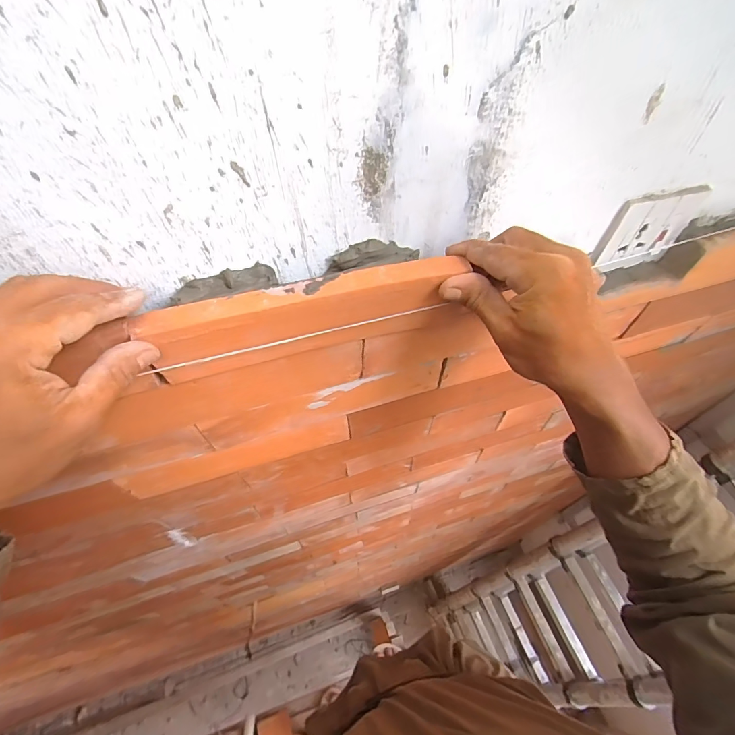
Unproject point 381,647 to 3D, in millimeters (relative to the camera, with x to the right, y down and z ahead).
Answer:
(47, 858, 1240)

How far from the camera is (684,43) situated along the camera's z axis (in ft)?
0.789

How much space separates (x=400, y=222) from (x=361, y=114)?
80 mm

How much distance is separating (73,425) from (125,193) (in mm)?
126

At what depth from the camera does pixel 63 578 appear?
1.758 feet

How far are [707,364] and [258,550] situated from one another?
0.841 meters

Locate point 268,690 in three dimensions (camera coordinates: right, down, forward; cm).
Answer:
(-48.6, 158.9, 200.3)

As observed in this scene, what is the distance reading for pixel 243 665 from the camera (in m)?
2.016

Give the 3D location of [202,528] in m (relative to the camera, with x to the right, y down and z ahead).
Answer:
(-0.228, 0.223, 0.567)

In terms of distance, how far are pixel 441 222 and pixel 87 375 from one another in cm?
24.8

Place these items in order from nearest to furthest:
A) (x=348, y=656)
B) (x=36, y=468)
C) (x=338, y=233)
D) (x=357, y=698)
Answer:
(x=36, y=468) → (x=338, y=233) → (x=357, y=698) → (x=348, y=656)

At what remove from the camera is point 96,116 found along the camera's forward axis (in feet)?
0.633

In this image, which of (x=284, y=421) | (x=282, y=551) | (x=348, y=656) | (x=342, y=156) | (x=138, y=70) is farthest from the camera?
(x=348, y=656)

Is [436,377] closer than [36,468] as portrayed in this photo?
No

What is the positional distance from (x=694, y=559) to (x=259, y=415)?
0.357m

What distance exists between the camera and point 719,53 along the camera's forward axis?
251 millimetres

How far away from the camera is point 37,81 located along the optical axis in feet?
0.582

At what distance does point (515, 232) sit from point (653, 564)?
271 mm

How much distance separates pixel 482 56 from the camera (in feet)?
0.717

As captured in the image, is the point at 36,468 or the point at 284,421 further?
the point at 284,421

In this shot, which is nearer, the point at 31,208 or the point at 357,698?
the point at 31,208

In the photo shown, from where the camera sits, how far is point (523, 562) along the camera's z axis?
147.9 centimetres

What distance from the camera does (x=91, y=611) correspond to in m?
0.697
